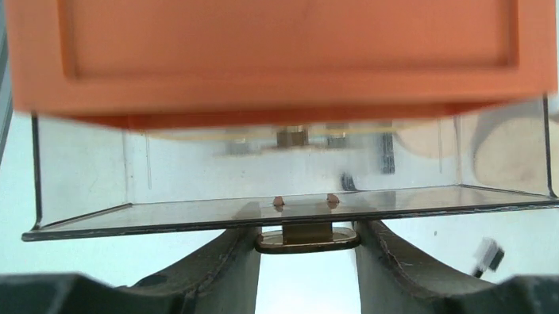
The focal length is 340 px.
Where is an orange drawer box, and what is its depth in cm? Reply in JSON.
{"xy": [140, 53], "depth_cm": 9.6}
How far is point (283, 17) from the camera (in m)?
0.100
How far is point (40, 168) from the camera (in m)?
0.292
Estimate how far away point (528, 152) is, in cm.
30.8
